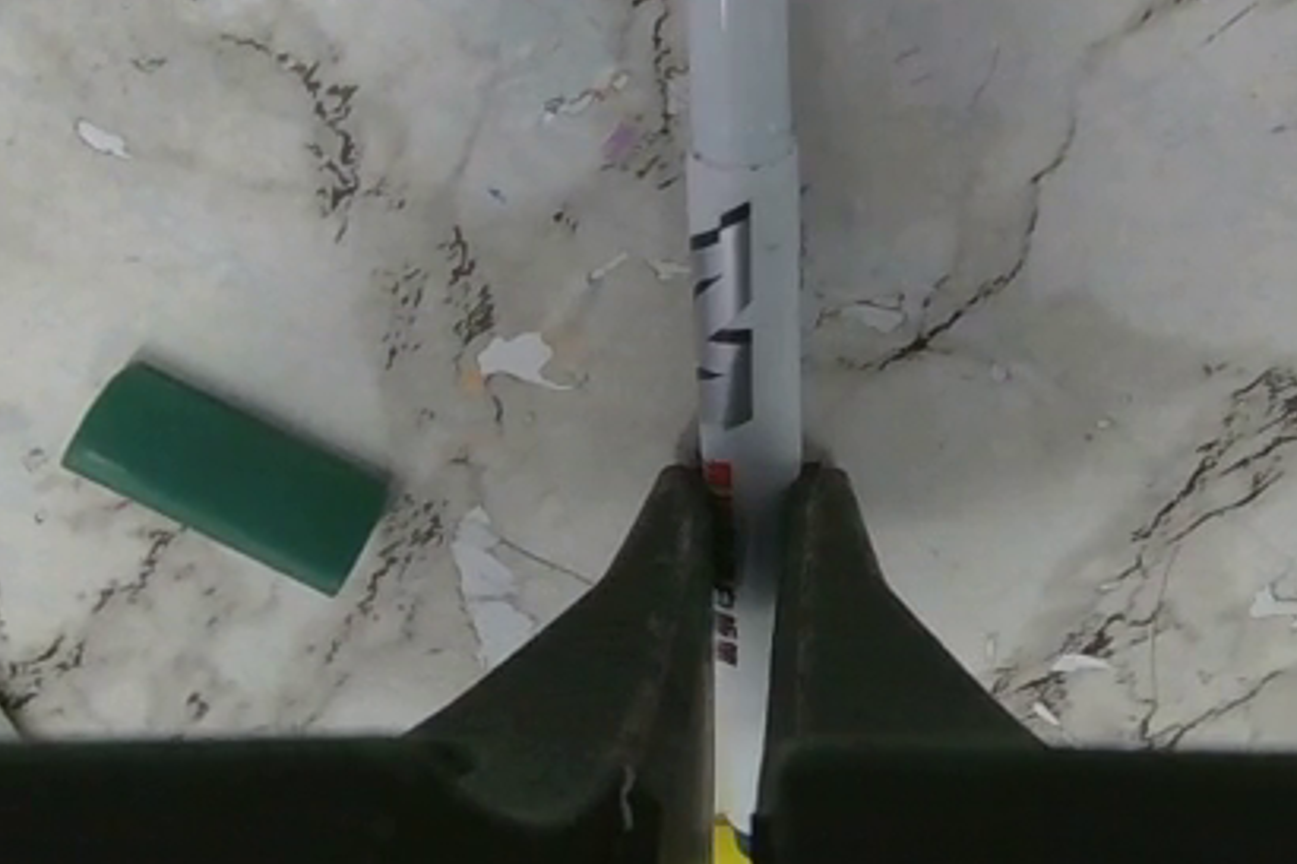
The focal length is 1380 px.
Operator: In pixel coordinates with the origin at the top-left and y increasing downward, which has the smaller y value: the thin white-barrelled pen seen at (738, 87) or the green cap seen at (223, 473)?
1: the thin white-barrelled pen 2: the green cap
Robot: 1
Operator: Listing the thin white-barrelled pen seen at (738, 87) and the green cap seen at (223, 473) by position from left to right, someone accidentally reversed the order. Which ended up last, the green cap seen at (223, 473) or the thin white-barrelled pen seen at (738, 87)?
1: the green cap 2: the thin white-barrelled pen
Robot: 1
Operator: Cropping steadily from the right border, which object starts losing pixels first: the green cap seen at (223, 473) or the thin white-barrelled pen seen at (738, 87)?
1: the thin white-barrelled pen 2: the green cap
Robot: 1
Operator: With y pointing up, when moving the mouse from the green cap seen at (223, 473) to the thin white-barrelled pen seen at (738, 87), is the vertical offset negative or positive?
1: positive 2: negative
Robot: 1
